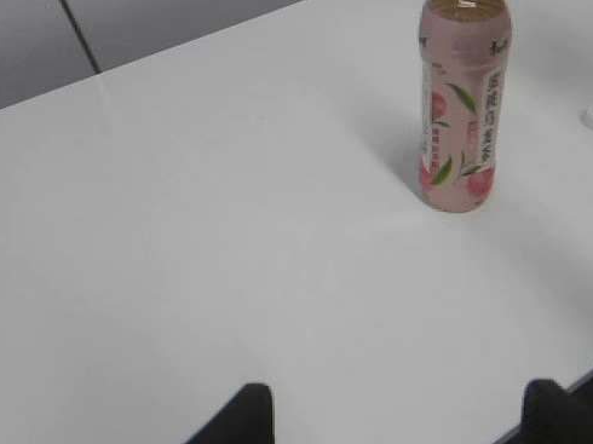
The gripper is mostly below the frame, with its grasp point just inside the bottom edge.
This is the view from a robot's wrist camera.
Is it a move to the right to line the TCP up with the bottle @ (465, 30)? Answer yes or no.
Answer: Yes
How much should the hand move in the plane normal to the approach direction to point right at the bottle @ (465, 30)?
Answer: Right 47 mm; up 69 mm
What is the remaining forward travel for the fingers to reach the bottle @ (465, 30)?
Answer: Approximately 307 mm
